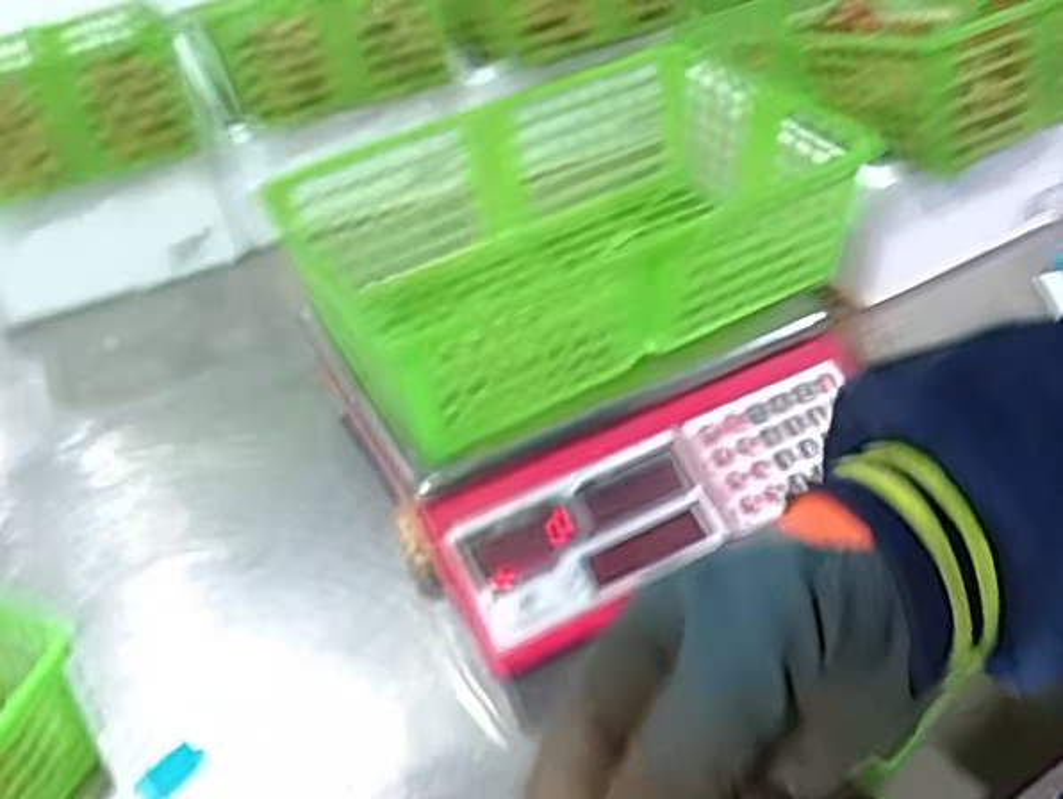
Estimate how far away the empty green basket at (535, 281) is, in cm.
72.2
